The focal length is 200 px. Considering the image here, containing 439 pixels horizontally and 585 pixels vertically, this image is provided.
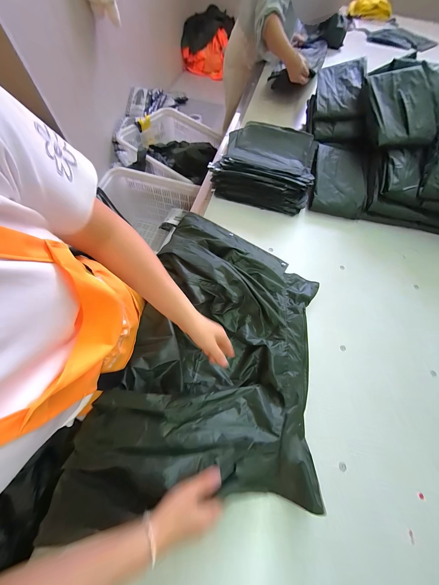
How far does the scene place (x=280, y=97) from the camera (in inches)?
39.63

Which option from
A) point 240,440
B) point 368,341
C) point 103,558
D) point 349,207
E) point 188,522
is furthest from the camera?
point 349,207

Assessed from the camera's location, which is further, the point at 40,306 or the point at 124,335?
the point at 124,335

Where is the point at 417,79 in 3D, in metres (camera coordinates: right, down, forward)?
(0.693, -0.746, 0.716)

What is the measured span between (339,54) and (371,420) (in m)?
2.12

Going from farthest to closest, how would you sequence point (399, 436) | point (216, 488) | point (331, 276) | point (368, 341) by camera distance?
point (331, 276)
point (368, 341)
point (399, 436)
point (216, 488)

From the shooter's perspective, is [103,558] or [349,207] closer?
[103,558]

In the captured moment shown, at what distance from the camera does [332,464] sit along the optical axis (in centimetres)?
41.4

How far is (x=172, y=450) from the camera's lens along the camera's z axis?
0.35 m

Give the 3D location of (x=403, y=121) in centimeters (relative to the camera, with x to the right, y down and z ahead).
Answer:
(62.8, -58.5, 69.9)

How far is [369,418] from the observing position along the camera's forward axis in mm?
475

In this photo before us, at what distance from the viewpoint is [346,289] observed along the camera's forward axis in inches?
23.75

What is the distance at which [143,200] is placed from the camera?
148.0 centimetres

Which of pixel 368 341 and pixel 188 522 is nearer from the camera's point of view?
pixel 188 522

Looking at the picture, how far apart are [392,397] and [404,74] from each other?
1.07 metres

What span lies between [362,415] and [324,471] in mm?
160

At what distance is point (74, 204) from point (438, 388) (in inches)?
31.87

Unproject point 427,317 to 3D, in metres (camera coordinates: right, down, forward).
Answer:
(0.578, 0.069, 0.567)

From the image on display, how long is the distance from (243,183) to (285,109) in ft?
2.23

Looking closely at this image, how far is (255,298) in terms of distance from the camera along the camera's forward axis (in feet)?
1.67

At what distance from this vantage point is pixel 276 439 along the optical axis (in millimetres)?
382

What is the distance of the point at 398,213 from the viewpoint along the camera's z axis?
2.205 ft

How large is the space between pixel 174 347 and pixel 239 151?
76.4 cm
